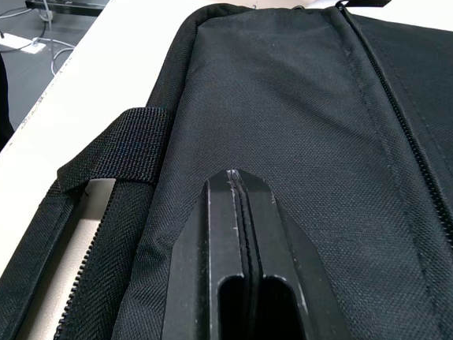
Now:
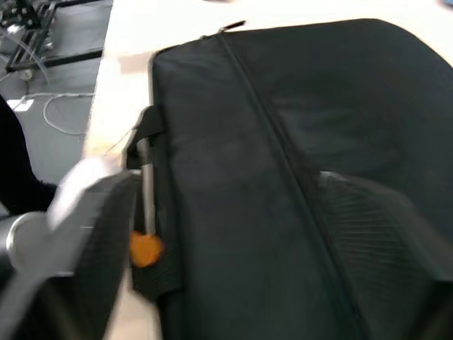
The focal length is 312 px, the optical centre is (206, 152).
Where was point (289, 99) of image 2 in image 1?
out of view
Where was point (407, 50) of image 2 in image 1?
out of view
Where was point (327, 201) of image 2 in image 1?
on the gripper
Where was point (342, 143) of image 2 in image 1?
out of view
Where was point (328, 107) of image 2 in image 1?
out of view
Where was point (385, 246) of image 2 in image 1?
on the gripper
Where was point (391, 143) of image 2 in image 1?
out of view
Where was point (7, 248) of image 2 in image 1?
out of view
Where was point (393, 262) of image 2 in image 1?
on the gripper
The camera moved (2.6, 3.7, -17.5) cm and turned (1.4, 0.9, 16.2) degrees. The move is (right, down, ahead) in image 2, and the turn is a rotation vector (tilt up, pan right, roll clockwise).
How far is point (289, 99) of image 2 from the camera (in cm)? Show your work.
In image 1: out of view, so can't triangulate
Depth ≈ 28.6 cm
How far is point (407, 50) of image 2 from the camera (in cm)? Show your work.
In image 1: out of view, so can't triangulate
Depth ≈ 32.4 cm
